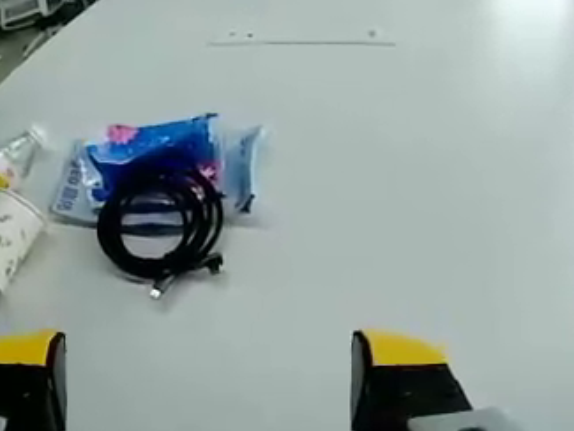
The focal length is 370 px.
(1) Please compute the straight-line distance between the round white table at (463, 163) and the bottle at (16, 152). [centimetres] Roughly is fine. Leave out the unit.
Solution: 48
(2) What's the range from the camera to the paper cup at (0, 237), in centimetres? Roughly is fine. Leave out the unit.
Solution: 25
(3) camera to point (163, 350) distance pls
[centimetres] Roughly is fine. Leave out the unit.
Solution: 24
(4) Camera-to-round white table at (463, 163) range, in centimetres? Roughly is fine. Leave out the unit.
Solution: 34
